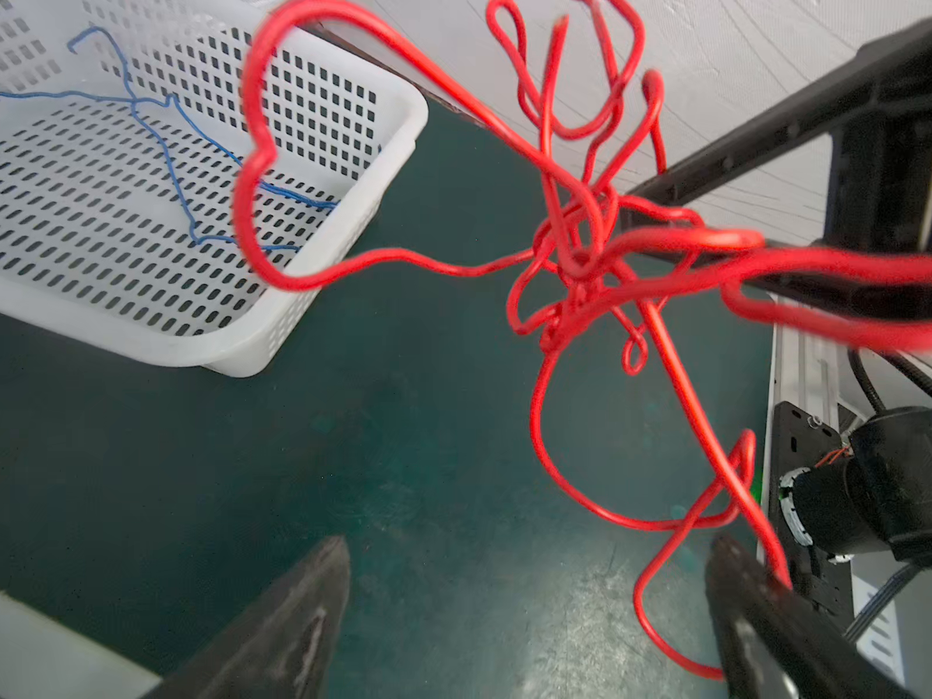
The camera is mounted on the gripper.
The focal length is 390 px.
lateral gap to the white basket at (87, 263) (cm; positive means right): -30.5
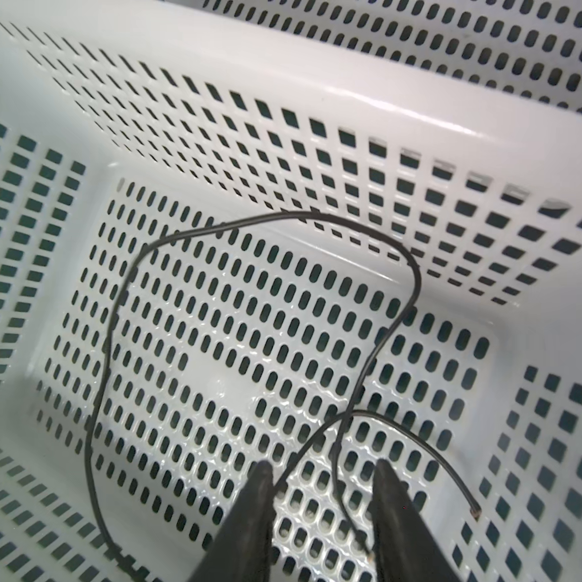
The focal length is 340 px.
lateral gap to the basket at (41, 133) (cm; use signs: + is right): -16.1
